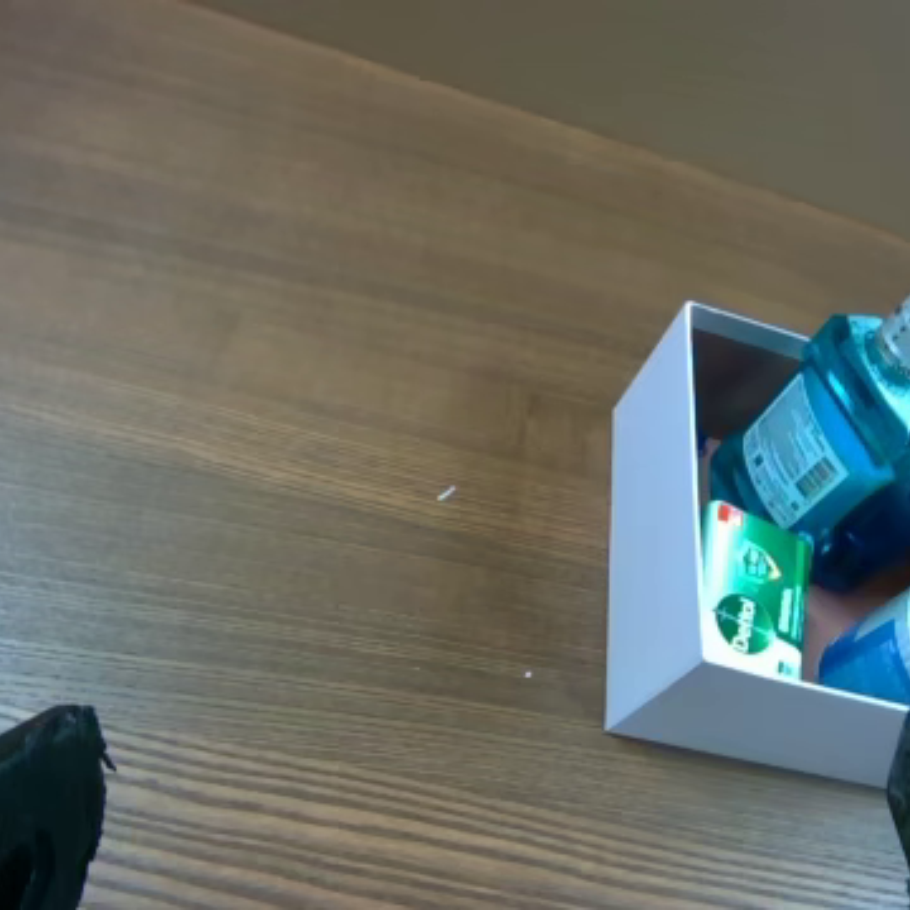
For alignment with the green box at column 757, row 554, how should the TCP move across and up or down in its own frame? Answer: The alignment correction needed for the green box at column 757, row 554 in the gripper's own frame is 118 millimetres to the right and 134 millimetres down.
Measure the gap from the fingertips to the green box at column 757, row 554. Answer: Straight-line range from the fingertips to the green box: 306 millimetres.
